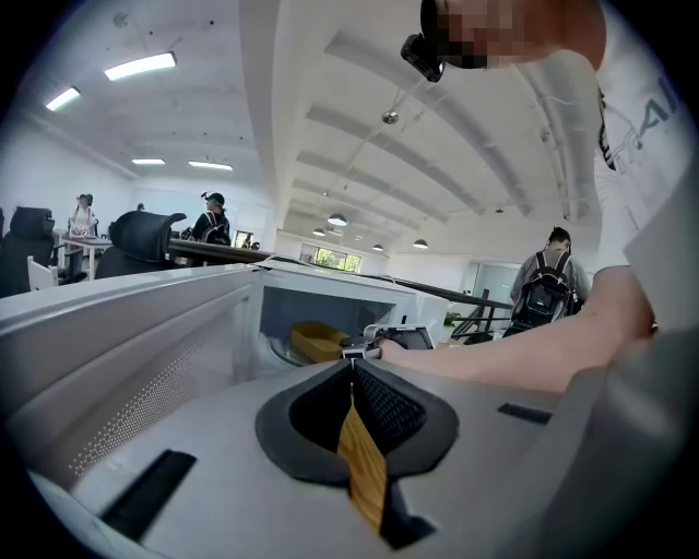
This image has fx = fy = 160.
The spot at (466, 283) is at a depth of 5.57 m.
The spot at (398, 137) is at a depth of 2.69 m.
The spot at (364, 309) is at a depth of 0.52 m.
